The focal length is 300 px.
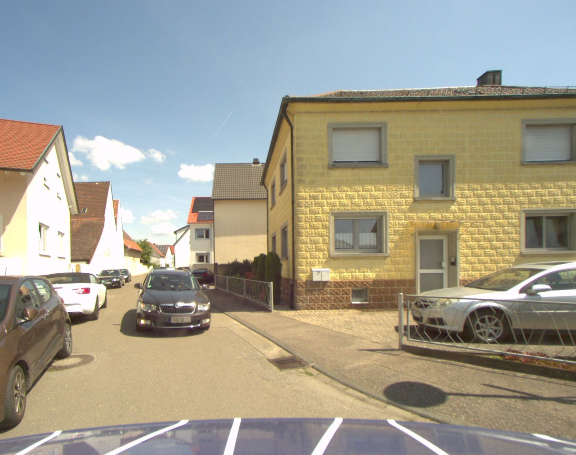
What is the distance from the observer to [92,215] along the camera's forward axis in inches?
1049

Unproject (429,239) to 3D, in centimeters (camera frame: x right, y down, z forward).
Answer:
(451, 48, 1081)

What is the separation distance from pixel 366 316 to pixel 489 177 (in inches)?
236

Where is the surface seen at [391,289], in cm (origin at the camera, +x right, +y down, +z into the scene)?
(321, 204, 1008)

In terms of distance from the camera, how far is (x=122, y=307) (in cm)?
1124

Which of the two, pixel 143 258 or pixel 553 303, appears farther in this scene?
pixel 143 258

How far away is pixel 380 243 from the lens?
10.5m

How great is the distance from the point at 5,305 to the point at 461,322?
715 cm

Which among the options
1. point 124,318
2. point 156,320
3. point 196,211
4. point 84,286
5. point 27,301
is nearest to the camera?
point 27,301

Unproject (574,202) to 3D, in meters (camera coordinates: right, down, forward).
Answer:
(8.92, -0.66, 11.43)

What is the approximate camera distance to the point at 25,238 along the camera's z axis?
379 inches

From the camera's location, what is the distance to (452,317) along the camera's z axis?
5970 millimetres

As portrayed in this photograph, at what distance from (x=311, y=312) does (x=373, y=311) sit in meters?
1.99

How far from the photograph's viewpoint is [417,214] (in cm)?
1055

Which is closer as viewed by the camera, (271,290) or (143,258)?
(271,290)

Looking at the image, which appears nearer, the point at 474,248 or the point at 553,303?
the point at 553,303

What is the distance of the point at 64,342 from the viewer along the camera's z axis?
4437 mm

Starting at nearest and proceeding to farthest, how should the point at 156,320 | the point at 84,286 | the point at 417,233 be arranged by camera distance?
1. the point at 156,320
2. the point at 84,286
3. the point at 417,233

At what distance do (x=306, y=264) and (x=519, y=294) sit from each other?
5.18 metres

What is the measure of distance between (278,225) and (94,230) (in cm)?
1959

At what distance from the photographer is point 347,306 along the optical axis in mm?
9782

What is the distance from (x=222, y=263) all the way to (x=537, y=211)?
16976mm

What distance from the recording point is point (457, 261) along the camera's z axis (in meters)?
10.6
